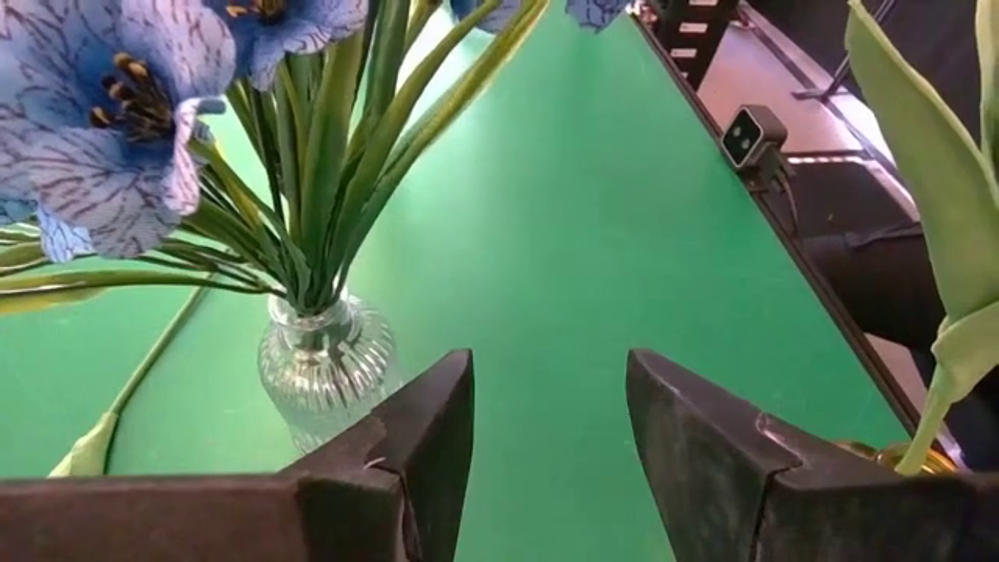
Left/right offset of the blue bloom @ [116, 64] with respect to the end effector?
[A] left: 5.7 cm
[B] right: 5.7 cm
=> [A]
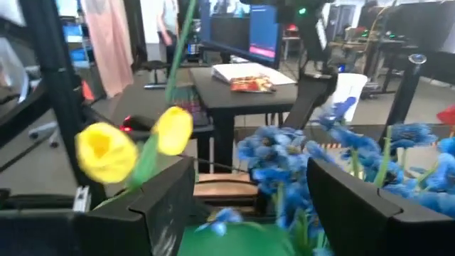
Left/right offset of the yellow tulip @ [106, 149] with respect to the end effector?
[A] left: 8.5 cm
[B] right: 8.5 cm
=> [A]
